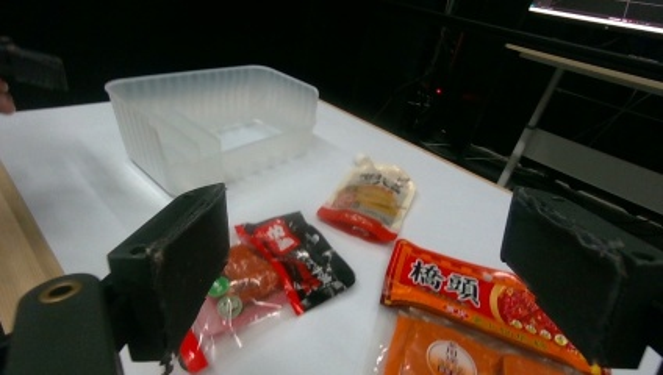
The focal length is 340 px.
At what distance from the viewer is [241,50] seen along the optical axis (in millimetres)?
1353

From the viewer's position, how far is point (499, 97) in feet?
6.336

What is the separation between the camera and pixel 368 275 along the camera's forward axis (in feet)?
1.067

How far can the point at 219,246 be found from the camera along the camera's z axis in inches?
3.06

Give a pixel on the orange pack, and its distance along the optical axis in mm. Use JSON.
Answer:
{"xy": [477, 300], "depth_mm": 306}

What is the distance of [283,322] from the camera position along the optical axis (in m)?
0.269

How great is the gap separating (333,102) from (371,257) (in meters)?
1.558

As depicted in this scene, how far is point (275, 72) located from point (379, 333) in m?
0.398

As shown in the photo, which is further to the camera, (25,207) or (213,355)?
(25,207)

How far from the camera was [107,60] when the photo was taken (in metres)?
1.015

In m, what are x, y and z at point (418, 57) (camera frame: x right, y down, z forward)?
(0.402, -0.598, 1.558)

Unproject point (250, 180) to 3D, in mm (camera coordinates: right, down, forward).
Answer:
(-100, -8, 426)

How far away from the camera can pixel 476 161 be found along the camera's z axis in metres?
2.039

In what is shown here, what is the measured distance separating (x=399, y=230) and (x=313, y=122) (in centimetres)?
19.9

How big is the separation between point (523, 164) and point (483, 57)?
0.686 meters

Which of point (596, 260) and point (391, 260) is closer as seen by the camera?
point (596, 260)

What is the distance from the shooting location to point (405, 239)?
357 millimetres
